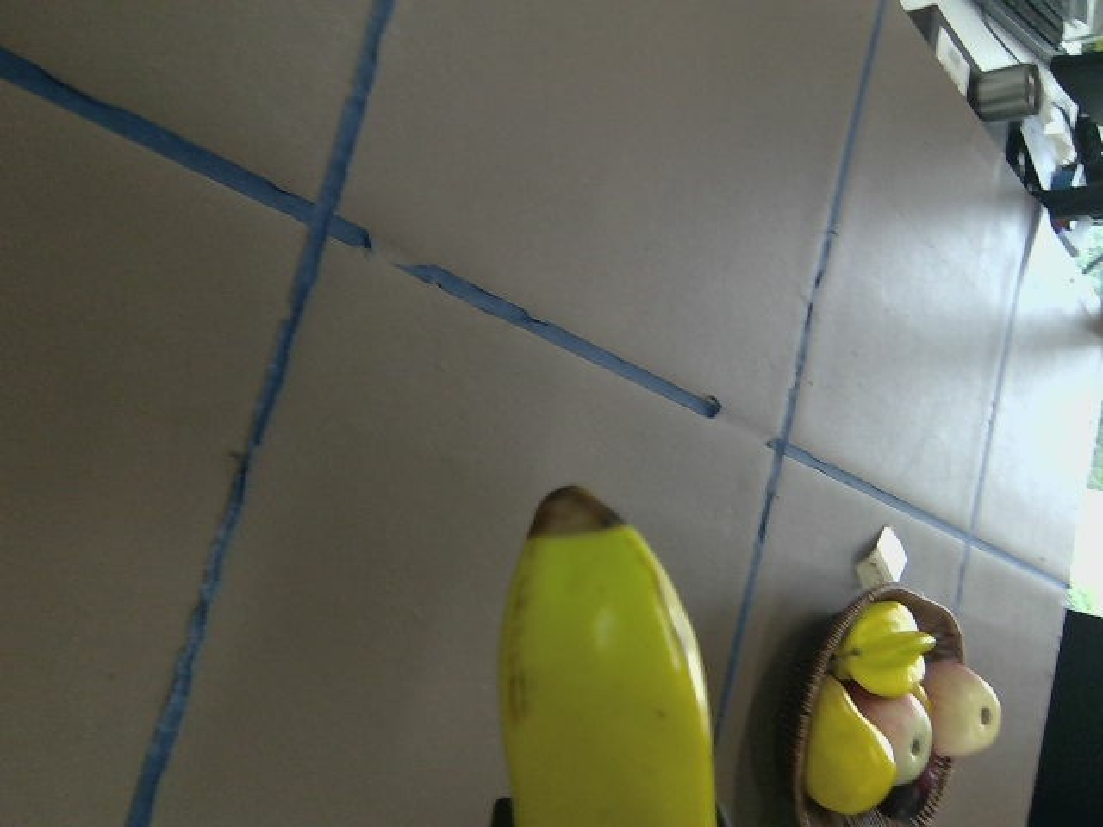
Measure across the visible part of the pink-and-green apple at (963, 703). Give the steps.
Real size ≈ 7.8 cm
Endpoints: (957, 663), (971, 753)
Apparent size = √((971 - 957)² + (753 - 663)²) = 91 px
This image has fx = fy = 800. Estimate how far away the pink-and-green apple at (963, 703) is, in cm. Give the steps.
Depth = focal length × real size / apparent size = 800 × 7.8 / 91 = 68.6 cm
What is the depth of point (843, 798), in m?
0.580
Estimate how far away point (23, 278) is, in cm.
28.2
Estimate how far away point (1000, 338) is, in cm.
89.7
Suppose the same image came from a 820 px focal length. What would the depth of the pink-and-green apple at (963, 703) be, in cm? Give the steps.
Depth = focal length × real size / apparent size = 820 × 7.8 / 91 = 70.3 cm
